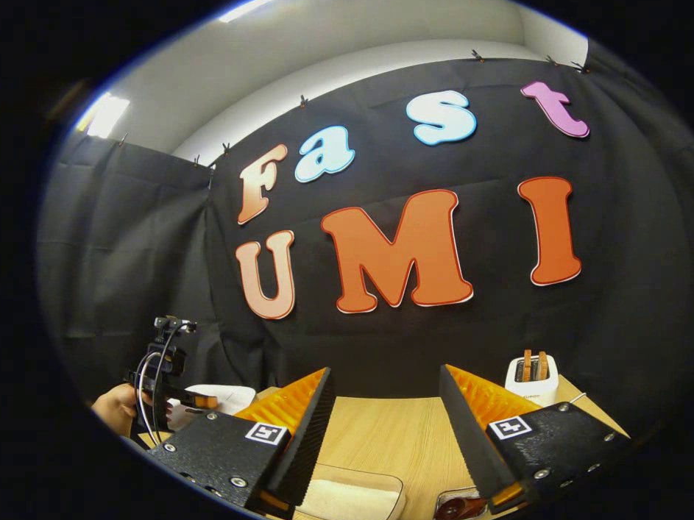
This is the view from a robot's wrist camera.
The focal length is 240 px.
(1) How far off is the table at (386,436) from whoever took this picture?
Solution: Roughly 0.452 m
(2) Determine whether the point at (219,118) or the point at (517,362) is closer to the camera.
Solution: The point at (517,362)
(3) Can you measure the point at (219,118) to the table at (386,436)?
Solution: Roughly 2.224 m
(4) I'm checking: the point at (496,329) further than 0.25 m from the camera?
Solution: Yes
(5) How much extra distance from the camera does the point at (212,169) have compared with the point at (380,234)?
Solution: Roughly 0.636 m
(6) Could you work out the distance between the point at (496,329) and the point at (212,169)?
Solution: Roughly 1.660 m
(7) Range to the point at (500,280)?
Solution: Roughly 0.459 m
